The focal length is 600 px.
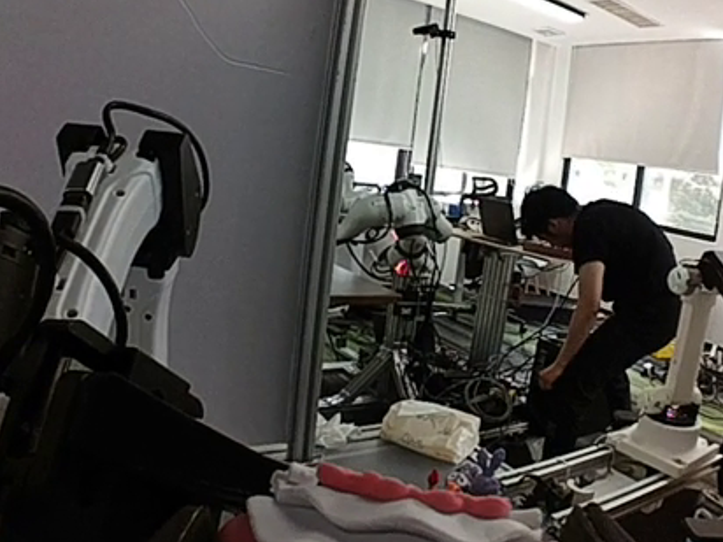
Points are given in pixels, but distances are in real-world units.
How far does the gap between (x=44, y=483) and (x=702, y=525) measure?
120.2 cm

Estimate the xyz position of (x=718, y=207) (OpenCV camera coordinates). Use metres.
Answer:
(2.986, -0.495, 4.376)

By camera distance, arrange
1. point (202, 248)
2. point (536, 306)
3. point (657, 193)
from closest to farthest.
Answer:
point (202, 248) < point (536, 306) < point (657, 193)

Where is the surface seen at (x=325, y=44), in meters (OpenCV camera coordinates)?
(-0.048, -0.292, 0.735)

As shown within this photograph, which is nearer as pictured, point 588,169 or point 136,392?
point 136,392

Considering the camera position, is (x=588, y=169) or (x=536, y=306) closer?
(x=536, y=306)

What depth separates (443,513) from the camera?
0.085 metres

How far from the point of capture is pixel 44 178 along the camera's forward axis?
1.986 feet

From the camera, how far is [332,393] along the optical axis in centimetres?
263.0

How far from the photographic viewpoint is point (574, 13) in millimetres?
4548

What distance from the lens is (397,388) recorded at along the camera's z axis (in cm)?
272.5

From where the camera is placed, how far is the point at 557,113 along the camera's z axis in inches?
213.97

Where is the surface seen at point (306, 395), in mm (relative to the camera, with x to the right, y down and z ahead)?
(-77, 174, 823)

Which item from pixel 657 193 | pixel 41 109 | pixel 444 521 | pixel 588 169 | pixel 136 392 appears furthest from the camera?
pixel 588 169

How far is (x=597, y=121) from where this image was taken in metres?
5.322

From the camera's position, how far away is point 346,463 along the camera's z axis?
0.852 metres

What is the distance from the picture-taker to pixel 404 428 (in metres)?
0.913

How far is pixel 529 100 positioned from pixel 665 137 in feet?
4.341

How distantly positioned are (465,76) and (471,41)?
0.314 meters

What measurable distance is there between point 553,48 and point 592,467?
5266 mm

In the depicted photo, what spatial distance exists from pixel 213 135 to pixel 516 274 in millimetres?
2832

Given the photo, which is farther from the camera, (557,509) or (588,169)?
(588,169)

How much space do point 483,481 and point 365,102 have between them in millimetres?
3846
